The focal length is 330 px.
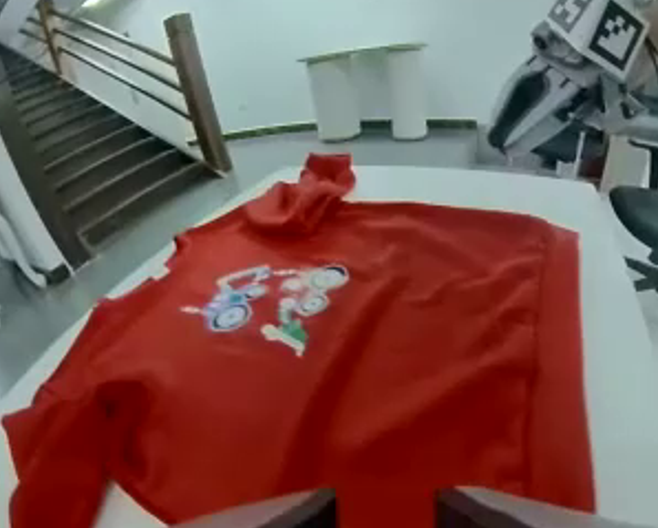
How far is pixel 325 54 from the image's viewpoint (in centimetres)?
273.9

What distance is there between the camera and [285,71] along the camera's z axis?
3.45 metres

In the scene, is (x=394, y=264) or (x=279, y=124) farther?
(x=279, y=124)

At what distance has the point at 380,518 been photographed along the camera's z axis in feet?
0.46

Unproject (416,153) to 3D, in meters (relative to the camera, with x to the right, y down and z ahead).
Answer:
(0.633, -0.848, 2.468)

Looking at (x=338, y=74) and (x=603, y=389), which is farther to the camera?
(x=338, y=74)

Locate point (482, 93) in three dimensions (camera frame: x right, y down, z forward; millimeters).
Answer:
(1280, -1551, 2683)

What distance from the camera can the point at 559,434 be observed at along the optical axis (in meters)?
0.15

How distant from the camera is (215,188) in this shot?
2558 mm

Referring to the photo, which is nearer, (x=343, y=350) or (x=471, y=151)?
(x=343, y=350)

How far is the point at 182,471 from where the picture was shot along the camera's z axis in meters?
0.18

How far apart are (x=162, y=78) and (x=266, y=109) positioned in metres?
1.34

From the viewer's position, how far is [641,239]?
923mm

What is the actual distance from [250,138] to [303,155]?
4.677 feet

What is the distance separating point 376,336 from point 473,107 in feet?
10.41

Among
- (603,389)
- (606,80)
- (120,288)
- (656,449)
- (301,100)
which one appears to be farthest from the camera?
(301,100)

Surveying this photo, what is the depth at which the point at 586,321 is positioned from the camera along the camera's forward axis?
22.7 cm

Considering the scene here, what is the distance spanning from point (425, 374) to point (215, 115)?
2979mm

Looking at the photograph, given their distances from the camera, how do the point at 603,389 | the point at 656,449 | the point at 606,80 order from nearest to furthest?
the point at 656,449
the point at 603,389
the point at 606,80

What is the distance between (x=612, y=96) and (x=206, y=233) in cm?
52.2

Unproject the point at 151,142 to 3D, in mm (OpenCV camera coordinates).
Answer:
(-1563, -1098, 2861)

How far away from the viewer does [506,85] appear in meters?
0.34

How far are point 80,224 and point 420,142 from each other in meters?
2.59
